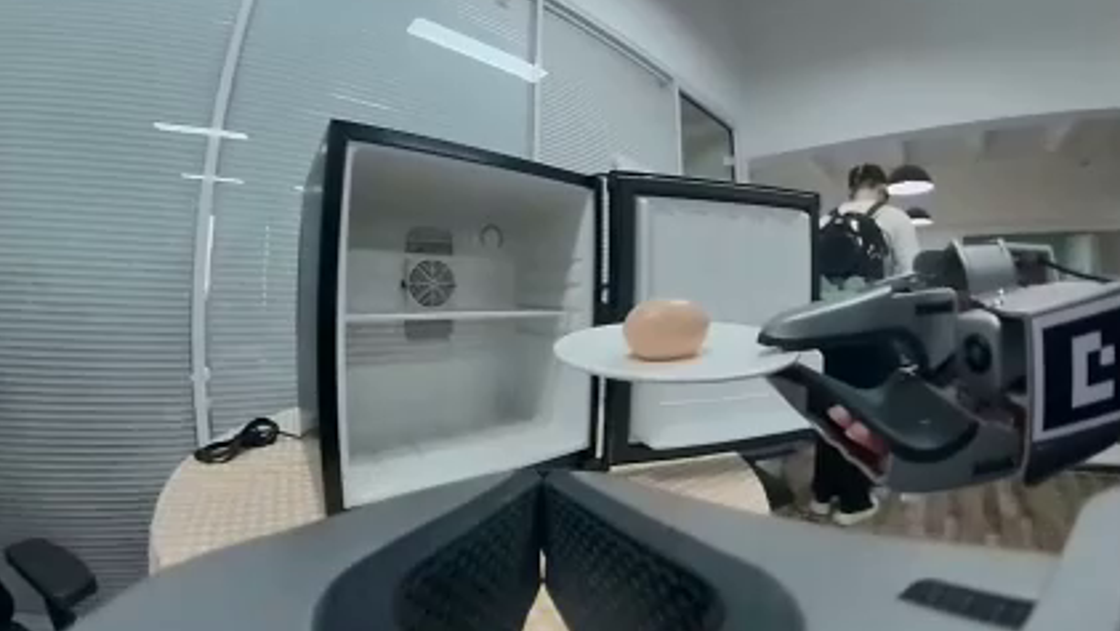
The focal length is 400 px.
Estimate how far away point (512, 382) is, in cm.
77.4
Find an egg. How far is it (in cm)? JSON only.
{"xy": [666, 328], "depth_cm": 24.2}
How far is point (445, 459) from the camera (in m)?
0.536
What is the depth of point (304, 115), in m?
1.050
